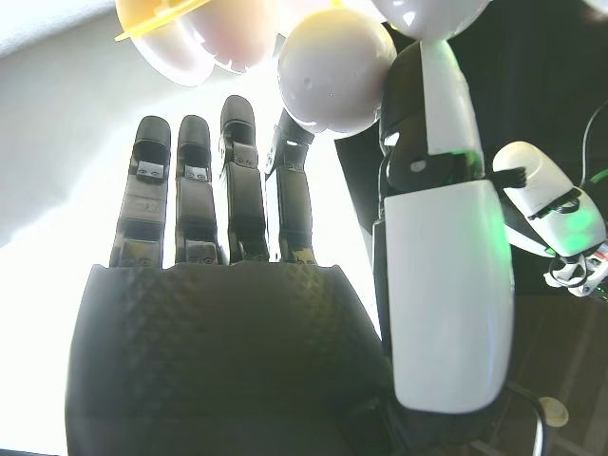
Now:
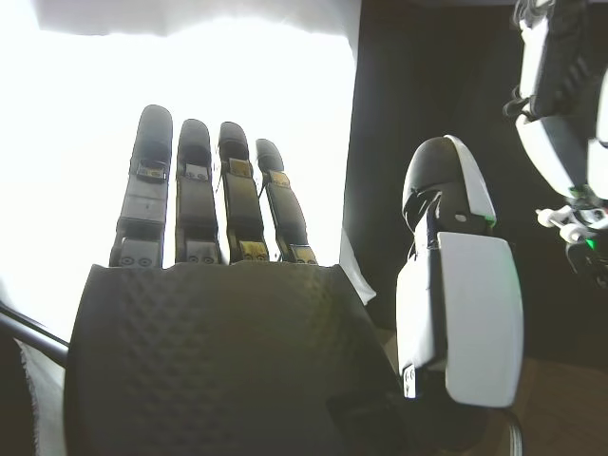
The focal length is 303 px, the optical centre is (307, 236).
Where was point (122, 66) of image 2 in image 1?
[41, 256]
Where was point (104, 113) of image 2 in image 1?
[54, 303]
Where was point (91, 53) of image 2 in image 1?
[5, 267]
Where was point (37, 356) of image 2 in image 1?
out of view
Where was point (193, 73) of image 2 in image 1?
[117, 211]
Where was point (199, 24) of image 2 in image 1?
[94, 160]
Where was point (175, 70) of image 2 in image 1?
[97, 222]
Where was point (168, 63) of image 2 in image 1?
[85, 220]
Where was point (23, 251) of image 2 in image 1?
[59, 429]
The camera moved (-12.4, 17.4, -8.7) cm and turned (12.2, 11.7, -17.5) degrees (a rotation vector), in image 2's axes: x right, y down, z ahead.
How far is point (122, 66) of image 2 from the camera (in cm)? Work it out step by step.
Same point in image 1: (41, 256)
Lens distortion: too large to triangulate
Depth by eye ≈ 32.2 cm
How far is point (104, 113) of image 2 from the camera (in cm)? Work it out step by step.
Same point in image 1: (54, 303)
Lens distortion: too large to triangulate
Depth by eye ≈ 32.7 cm
